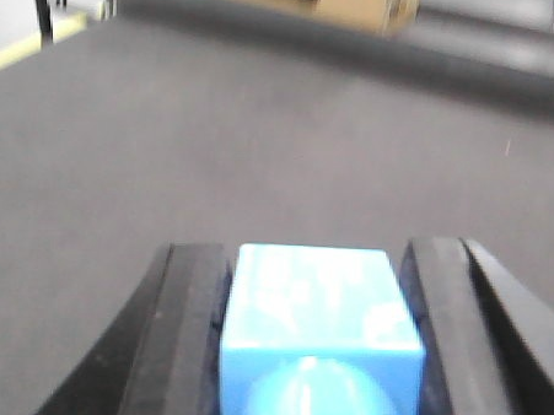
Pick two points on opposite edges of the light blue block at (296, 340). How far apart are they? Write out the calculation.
Actual span ≈ 2.8 cm
Edges: (220, 340), (421, 340)
Apparent span = 421 - 220 = 201 px
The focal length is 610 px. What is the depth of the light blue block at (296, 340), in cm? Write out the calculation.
Depth = focal length · actual span / apparent span = 610 · 2.8 / 201 = 8.5 cm
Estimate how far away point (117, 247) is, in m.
0.655
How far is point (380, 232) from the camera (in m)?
0.707
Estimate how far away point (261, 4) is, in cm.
110.7
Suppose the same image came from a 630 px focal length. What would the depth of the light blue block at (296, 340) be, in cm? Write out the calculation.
Depth = focal length · actual span / apparent span = 630 · 2.8 / 201 = 8.8 cm
